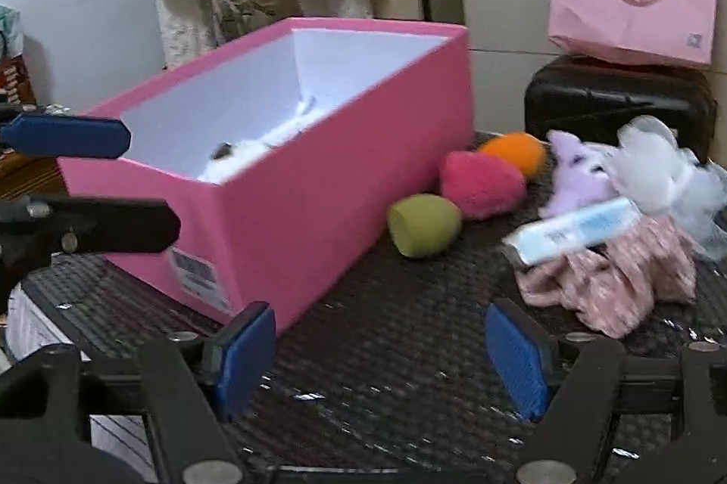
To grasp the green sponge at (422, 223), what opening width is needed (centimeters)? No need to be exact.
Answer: Just about 5 centimeters.
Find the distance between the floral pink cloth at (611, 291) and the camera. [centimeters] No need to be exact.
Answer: Roughly 28 centimeters from the viewpoint.
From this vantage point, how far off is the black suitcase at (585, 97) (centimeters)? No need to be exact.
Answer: About 95 centimeters.
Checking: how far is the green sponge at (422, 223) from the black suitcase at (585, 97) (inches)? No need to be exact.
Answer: It's about 28 inches.
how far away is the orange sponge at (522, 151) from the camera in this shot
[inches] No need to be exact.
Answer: About 17 inches from the camera.
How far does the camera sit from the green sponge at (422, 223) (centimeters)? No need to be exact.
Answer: Maybe 36 centimeters.
